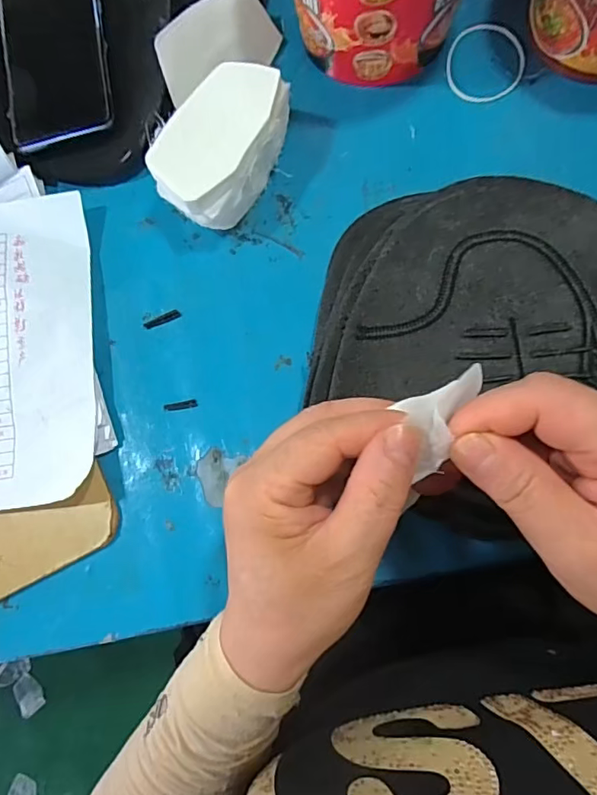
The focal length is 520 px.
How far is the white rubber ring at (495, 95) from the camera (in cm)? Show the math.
Endpoints: (485, 22), (485, 104)
True size ≈ 5.4 cm
Apparent size = 104 − 22 = 82 px
Depth = focal length × true size ÷ apparent size = 520 × 5.4 ÷ 82 = 34.2 cm
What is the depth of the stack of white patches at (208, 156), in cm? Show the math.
Endpoints: (278, 69), (176, 209)
True size ≈ 11.0 cm
Apparent size = √((278 − 176)² + (209 − 69)²) = 173 px
Depth = focal length × true size ÷ apparent size = 520 × 11.0 ÷ 173 = 33.1 cm
